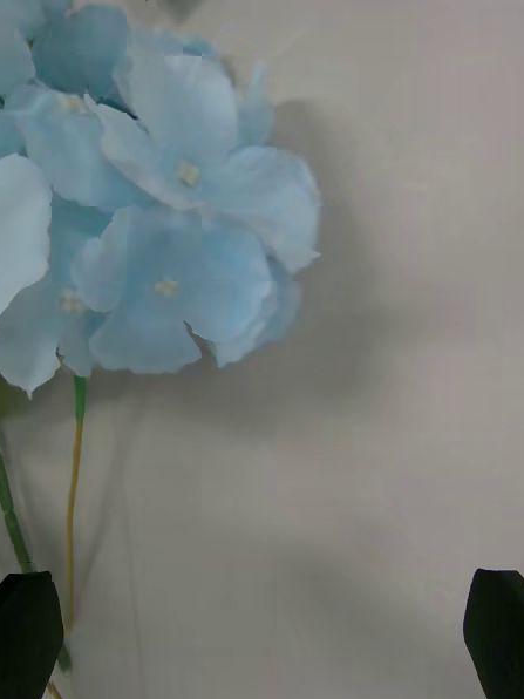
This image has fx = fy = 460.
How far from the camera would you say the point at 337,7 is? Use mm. about 143 millimeters
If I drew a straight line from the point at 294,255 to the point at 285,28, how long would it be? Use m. about 0.091 meters
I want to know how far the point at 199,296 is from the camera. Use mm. about 109 millimeters
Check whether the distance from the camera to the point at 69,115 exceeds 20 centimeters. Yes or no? no
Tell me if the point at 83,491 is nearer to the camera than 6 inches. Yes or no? no
